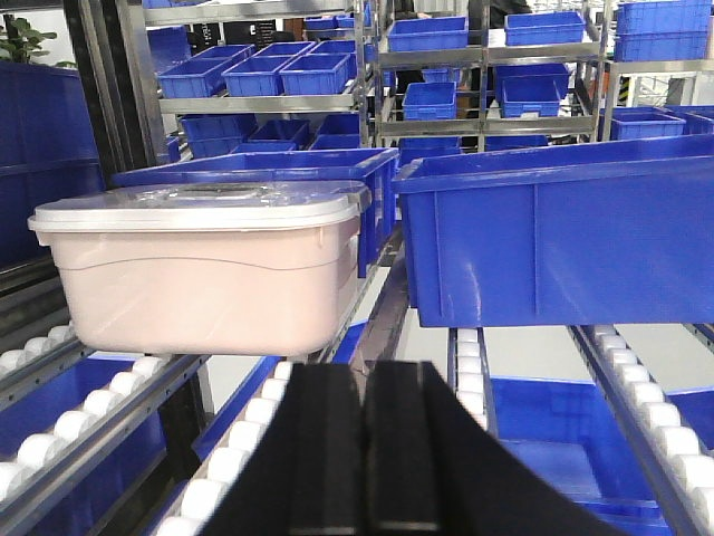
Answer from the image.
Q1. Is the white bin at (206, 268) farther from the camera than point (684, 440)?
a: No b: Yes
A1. b: Yes

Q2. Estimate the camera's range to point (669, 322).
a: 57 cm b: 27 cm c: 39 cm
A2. a: 57 cm

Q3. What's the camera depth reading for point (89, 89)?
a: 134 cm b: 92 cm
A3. b: 92 cm

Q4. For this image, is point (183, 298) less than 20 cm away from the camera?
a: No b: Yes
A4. a: No

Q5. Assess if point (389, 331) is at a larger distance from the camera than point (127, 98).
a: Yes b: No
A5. b: No

